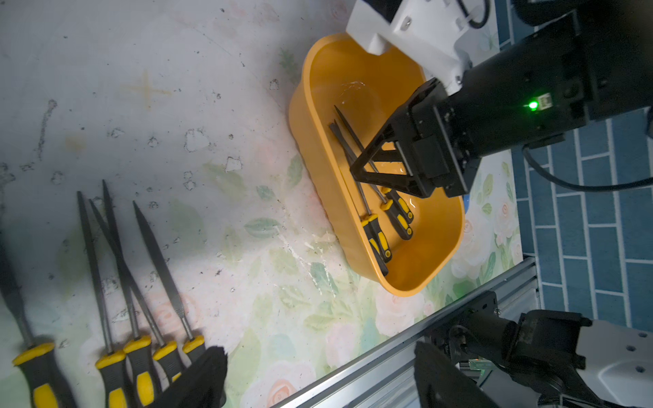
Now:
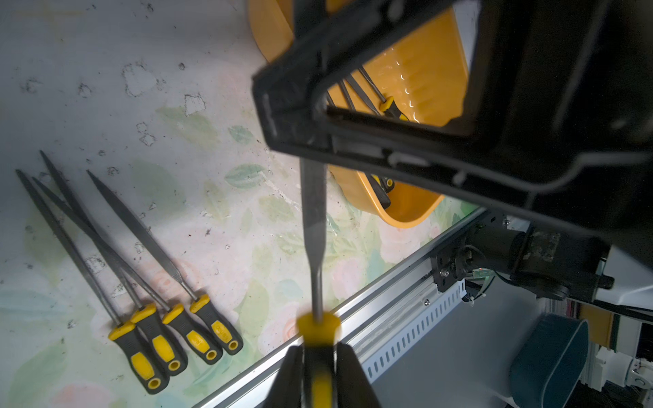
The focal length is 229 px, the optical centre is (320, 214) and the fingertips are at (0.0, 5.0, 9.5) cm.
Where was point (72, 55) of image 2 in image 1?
[153, 117]
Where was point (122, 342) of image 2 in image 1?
[107, 373]
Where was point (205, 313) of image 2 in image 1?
[196, 356]
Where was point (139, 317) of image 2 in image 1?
[132, 347]
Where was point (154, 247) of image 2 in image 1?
[167, 278]
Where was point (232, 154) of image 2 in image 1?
[255, 207]
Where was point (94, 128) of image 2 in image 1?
[150, 169]
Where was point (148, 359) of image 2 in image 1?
[126, 399]
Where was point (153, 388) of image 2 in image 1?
out of view
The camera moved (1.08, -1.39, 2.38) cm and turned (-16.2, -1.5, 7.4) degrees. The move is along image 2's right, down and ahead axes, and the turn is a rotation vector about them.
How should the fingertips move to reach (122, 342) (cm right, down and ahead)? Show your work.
Same point in image 1: (107, 373)
Lens distortion: small, but non-square pixels can throw off triangulation
Estimated depth ~ 17.0 cm
Right of the camera ~ -14.7 cm
Down from the camera ~ 8.9 cm
Offset = (right, down, depth) - fingertips = (-14.7, 8.9, 17.0) - (0.0, 5.0, 9.5) = (-14.7, 3.9, 7.5) cm
Between the fingers? no
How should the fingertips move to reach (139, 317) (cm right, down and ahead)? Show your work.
Same point in image 1: (132, 347)
Lens distortion: small
With the camera's turn undone = (132, 347) rotated by (16.2, 1.5, -7.4) degrees = (175, 288)
Parallax in x = 175 - 139 = 36 px
Pixels from centre = 175 - 320 = -145 px
Depth = (focal length * move right - pixels from centre * move ahead) / parallax = (229 * 1.08 - (-145) * 2.38) / 36 = (247.32 - (-345.1)) / 36 = 592.42 / 36 = 16.5 cm
Right of the camera ~ -13.1 cm
Down from the camera ~ 6.9 cm
Offset = (right, down, depth) - fingertips = (-13.1, 6.9, 16.5) - (0.0, 5.0, 9.5) = (-13.1, 1.9, 7.0) cm
Between the fingers? no
